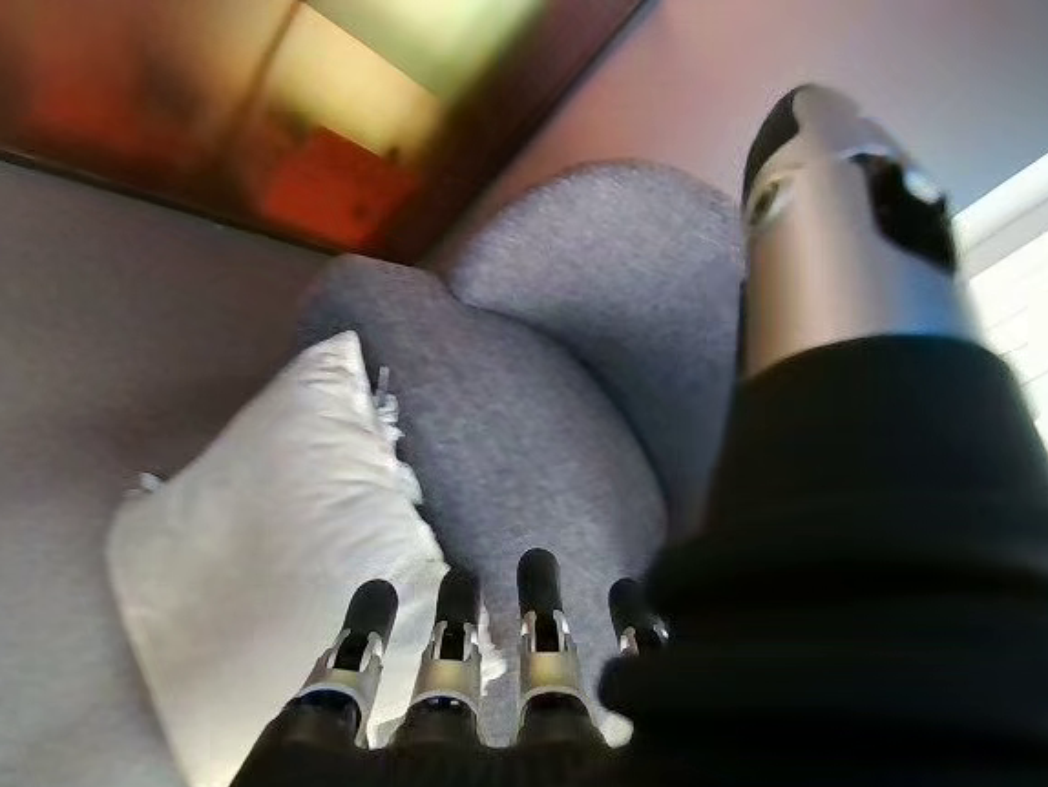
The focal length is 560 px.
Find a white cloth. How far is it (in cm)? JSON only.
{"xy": [240, 561], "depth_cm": 55.4}
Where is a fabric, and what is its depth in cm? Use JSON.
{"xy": [614, 260], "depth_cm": 95.5}
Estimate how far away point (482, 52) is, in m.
1.17
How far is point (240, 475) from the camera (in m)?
0.58
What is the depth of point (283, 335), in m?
1.13
